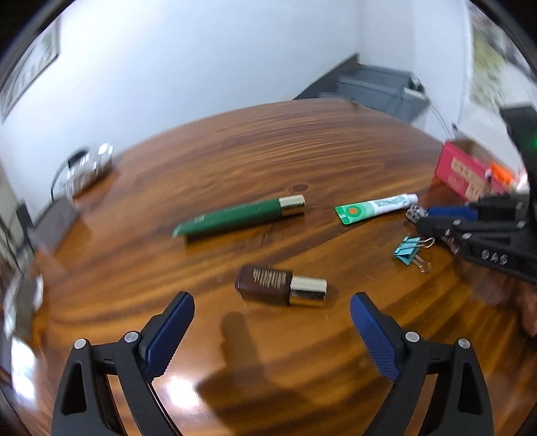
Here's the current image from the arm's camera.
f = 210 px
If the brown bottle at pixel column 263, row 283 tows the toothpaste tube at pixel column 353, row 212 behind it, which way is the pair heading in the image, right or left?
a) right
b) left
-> b
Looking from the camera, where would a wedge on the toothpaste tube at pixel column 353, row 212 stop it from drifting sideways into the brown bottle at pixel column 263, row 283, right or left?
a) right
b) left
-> b
